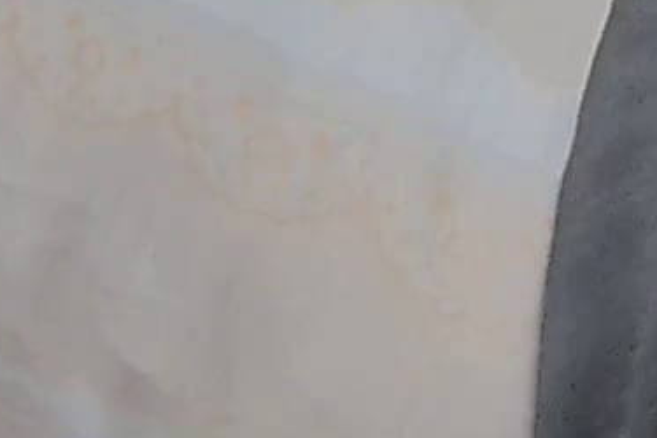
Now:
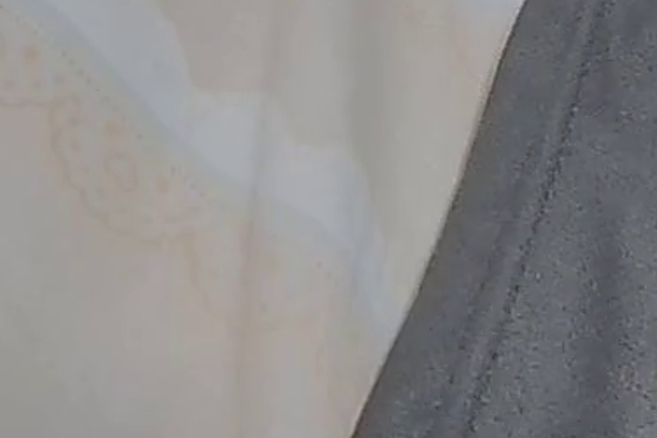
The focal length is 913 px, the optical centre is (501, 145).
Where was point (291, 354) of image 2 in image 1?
out of view
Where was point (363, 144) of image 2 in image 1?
out of view
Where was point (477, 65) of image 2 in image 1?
out of view
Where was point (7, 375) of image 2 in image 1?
out of view
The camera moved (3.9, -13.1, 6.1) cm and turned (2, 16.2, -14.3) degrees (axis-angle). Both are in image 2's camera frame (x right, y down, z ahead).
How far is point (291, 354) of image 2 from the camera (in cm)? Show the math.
Same point in image 1: out of view, so can't triangulate
Depth ≈ 13.1 cm
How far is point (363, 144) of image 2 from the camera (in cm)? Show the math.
Same point in image 1: out of view, so can't triangulate
Depth ≈ 15.5 cm
